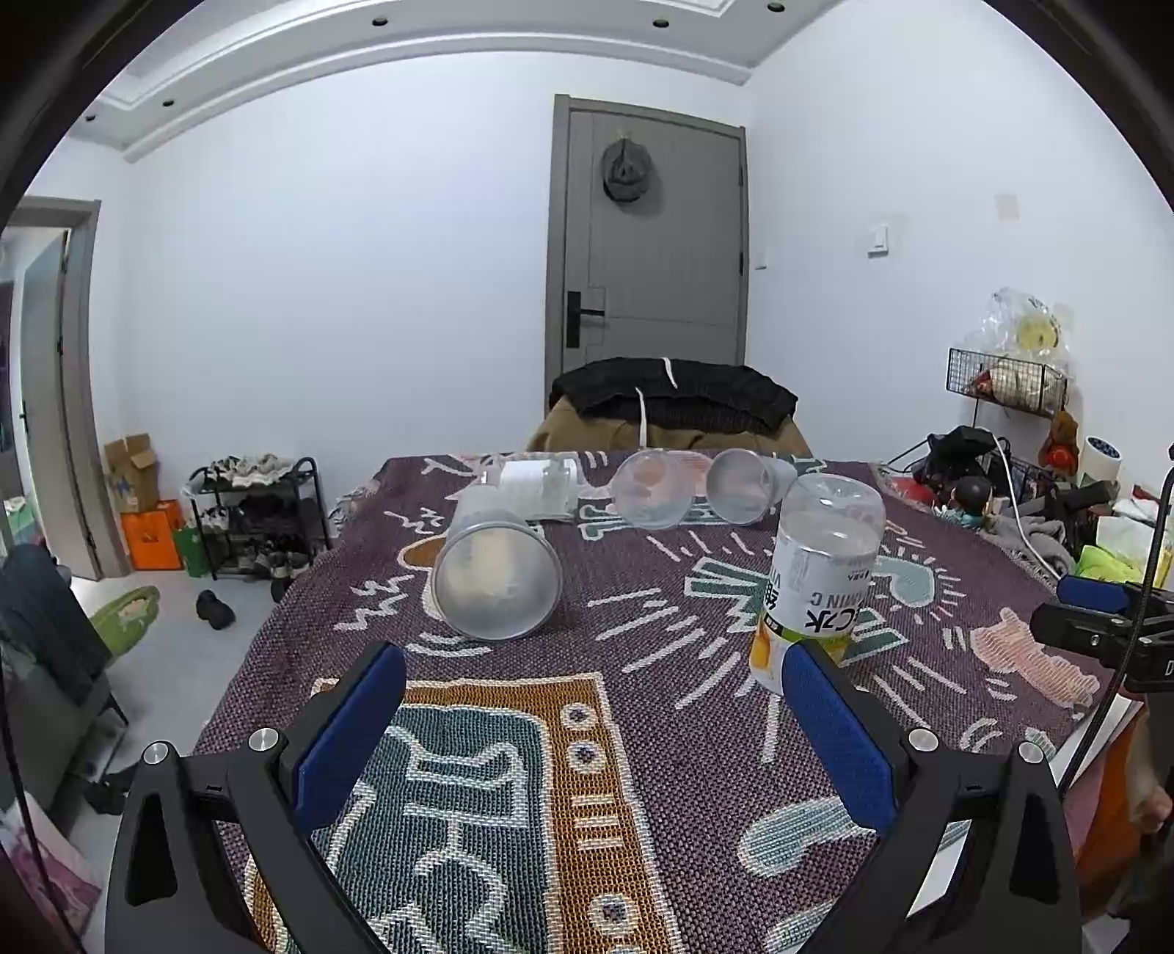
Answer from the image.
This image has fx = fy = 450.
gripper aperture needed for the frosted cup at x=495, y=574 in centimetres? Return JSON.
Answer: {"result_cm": 8.4}
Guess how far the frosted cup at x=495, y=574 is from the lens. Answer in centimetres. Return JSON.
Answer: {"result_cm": 29.4}
